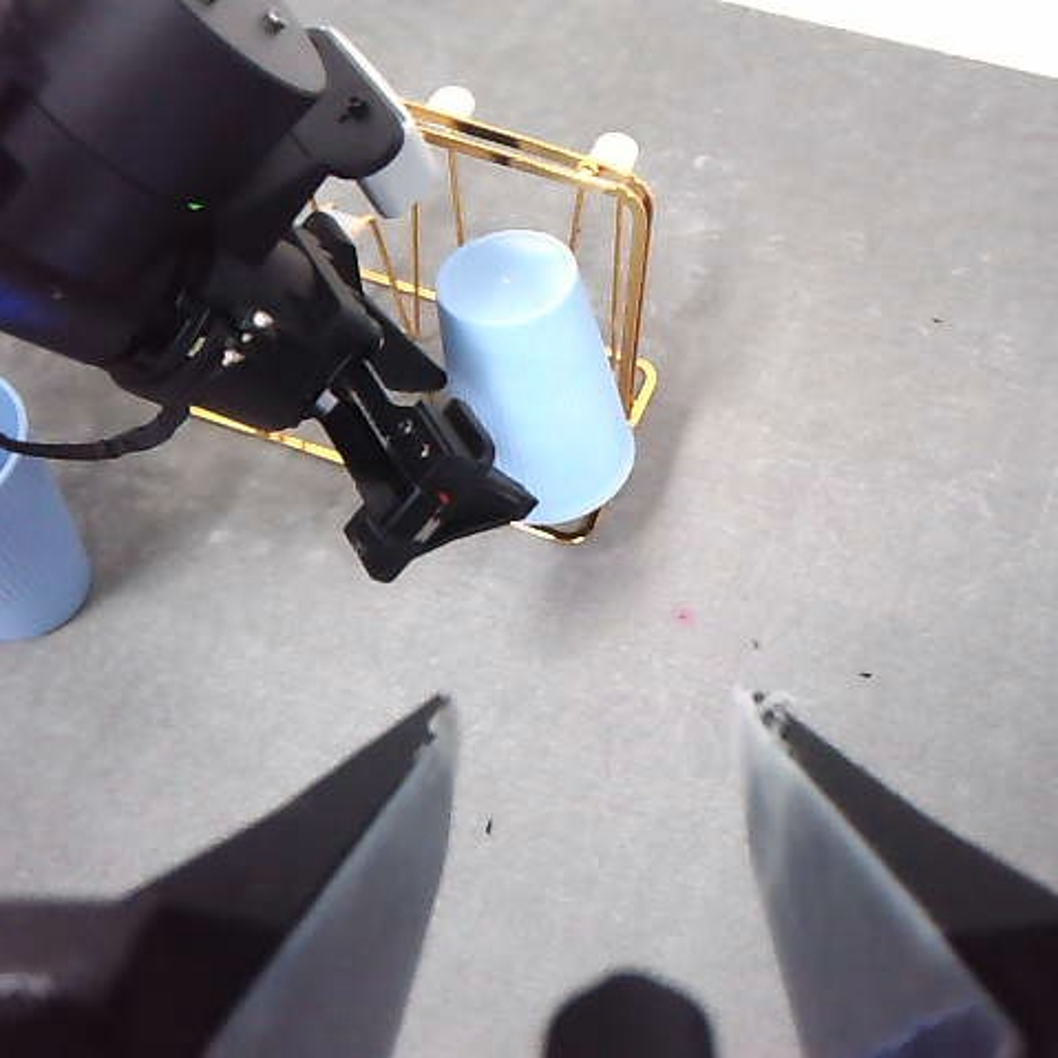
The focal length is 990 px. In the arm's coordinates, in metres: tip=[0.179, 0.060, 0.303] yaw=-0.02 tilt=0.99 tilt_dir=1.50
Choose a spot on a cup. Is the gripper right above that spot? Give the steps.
Cup: pixel (526, 363)
Where the gripper would land: (539, 1052)
Offset right in the picture ≈ -0.022 m
Offset up in the picture ≈ 0.212 m
Picture right, in the arm's axes = (cos(yaw), sin(yaw)) = (cos(-0.02), sin(-0.02)) = (1.000, -0.020)
Picture up, in the arm's axes = (-sin(yaw), cos(yaw)) = (0.020, 1.000)
Move = offset right × picture right + offset up × picture up = -0.022 × (1.000, -0.020) + 0.212 × (0.020, 1.000) = (-0.018, 0.212) m
Target = tip + move = (0.179, 0.060) + (-0.018, 0.212) = (0.161, 0.272) m
Distance to move = √((-0.018)² + 0.212²) = 0.213 m
Lined up (within 0.02 m)? 0.213 ≥ 0.02, so no
